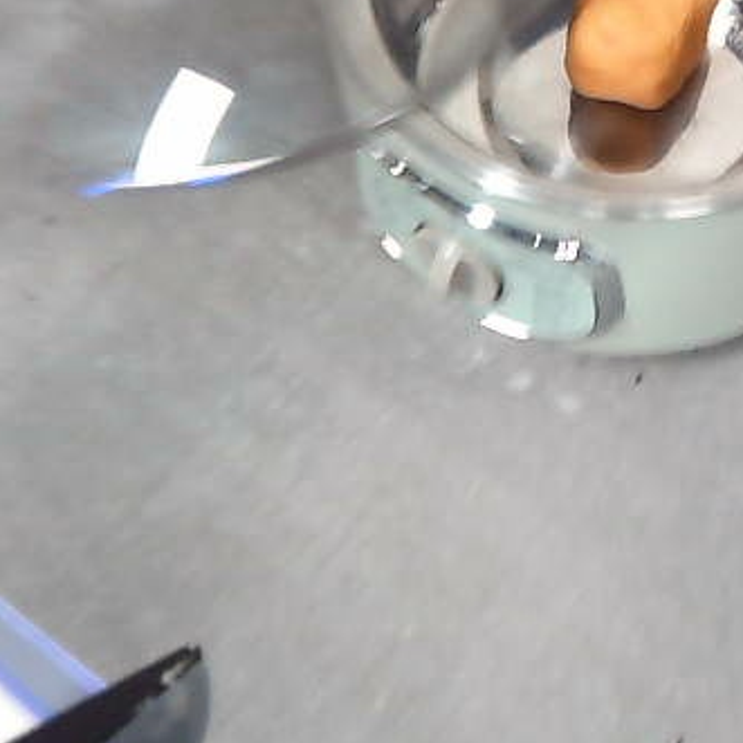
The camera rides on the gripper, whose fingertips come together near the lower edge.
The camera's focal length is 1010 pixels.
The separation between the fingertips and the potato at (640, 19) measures 355 millimeters.
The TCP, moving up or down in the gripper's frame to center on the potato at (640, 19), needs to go 96 millimeters up.
